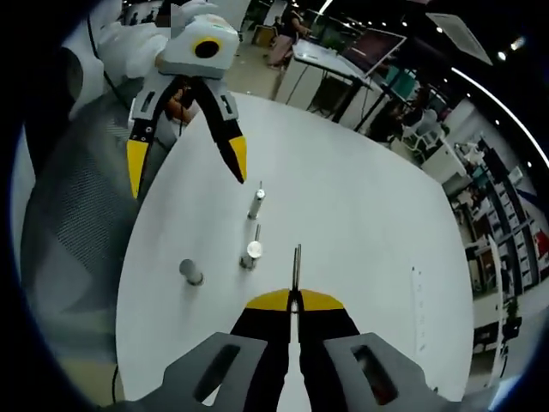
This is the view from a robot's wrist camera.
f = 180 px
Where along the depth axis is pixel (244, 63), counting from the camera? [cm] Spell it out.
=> Two hundred fifty-eight centimetres
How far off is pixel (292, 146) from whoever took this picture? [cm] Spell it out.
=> Forty-one centimetres
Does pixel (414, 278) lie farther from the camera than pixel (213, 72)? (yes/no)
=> Yes
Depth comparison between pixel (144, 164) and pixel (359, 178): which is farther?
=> Pixel (359, 178)
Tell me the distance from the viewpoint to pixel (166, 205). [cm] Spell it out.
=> Twenty-four centimetres
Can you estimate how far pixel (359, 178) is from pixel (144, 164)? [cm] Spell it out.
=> Forty-five centimetres
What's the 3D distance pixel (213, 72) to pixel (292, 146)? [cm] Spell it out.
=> Twenty-nine centimetres
